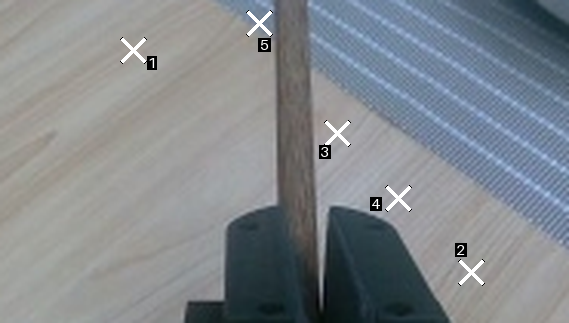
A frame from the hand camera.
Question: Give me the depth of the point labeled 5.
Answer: 0.273m

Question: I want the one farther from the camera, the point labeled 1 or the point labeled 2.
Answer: the point labeled 1

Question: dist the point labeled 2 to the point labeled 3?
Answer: 0.067m

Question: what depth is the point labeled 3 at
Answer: 0.240m

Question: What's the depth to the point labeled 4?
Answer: 0.224m

